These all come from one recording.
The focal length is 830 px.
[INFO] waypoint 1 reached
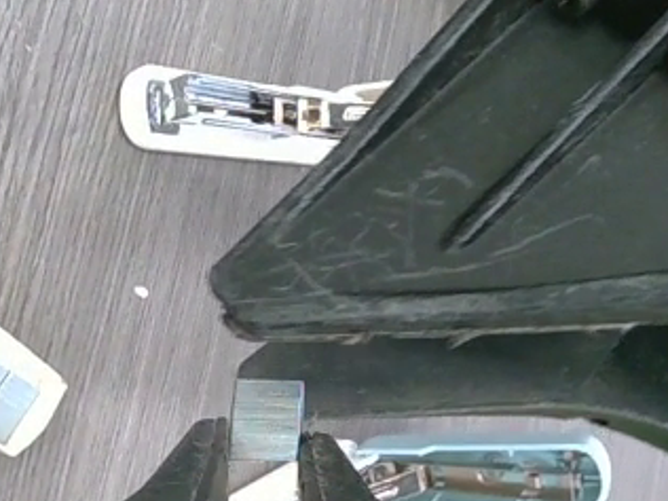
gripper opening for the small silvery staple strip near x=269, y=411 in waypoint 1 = 1.2 cm
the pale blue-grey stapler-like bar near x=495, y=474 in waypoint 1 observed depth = 32.7 cm
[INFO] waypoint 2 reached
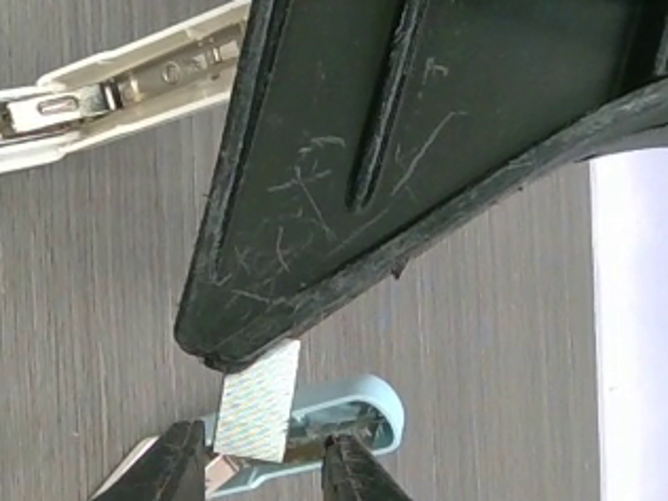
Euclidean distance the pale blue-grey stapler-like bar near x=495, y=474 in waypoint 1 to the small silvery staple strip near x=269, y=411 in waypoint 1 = 20.5 cm
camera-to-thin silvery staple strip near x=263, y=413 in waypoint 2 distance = 14.2 cm
